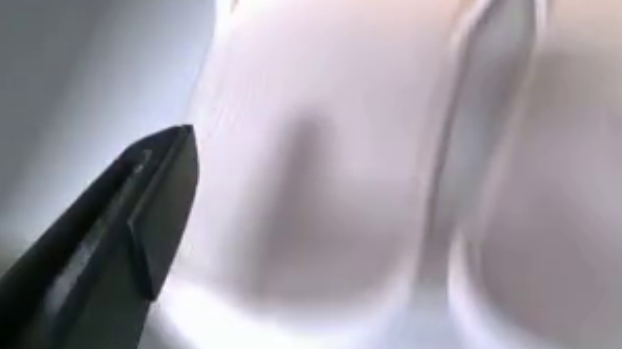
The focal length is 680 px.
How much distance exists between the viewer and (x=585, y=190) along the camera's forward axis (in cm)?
18.9

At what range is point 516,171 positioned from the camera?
19.5cm

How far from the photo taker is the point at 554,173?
0.19 meters

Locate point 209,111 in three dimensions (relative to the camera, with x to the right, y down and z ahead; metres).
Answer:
(-0.029, -0.019, 0.206)

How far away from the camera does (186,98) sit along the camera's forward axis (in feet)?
0.74

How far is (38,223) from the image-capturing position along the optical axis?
20.8cm

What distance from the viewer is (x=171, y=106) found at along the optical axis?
224 millimetres

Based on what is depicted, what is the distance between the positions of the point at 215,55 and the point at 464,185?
87 millimetres

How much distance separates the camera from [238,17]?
8.79 inches

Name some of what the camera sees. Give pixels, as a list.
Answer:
- cream slippers (496, 204)

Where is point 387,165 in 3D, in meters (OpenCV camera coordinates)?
(0.023, -0.003, 0.201)

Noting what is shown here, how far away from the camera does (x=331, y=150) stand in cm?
20.2
